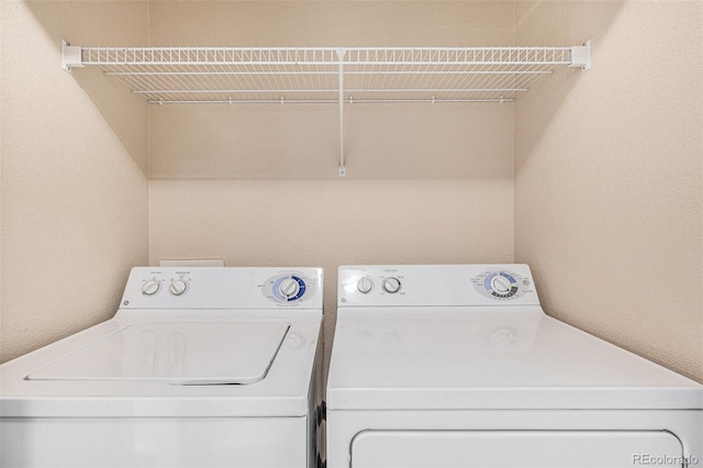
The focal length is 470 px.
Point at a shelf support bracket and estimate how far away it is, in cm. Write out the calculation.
Position in the image: (342, 109)
Edge pixels: (341, 47), (342, 176)
Size in pixels = √((342 − 341)² + (176 − 47)²) = 129 px
True size ≈ 39.5 cm
Distance = focal length × true size / size in pixels = 470 × 39.5 / 129 = 143.9 cm
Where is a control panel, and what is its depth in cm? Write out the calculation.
Position in the image: (436, 285)
Edge pixels: (339, 285), (533, 285)
Size in pixels = 533 − 339 = 194 px
True size ≈ 59.2 cm
Distance = focal length × true size / size in pixels = 470 × 59.2 / 194 = 143.4 cm
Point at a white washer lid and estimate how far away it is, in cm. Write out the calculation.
Position in the image: (175, 353)
Edge pixels: (30, 372), (282, 342)
Size in pixels = √((282 − 30)² + (372 − 342)²) = 254 px
True size ≈ 55.8 cm
Distance = focal length × true size / size in pixels = 470 × 55.8 / 254 = 103.3 cm
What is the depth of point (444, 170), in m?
1.676
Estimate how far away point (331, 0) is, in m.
1.647
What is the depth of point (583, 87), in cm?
122.0
